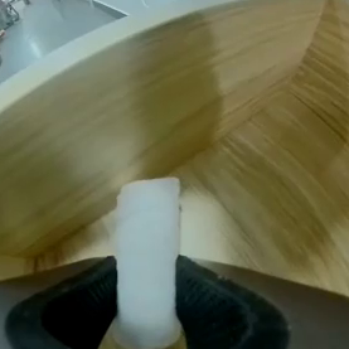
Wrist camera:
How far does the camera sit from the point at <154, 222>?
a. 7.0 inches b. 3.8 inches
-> b. 3.8 inches
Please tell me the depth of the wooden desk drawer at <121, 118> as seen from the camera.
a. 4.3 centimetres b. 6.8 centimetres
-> b. 6.8 centimetres
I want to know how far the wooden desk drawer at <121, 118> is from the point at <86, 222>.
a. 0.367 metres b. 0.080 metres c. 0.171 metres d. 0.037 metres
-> b. 0.080 metres
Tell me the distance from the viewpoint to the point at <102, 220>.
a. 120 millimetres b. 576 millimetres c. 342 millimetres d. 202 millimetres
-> a. 120 millimetres
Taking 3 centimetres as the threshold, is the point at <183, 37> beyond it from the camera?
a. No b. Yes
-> b. Yes
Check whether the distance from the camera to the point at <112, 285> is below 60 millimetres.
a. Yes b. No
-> b. No
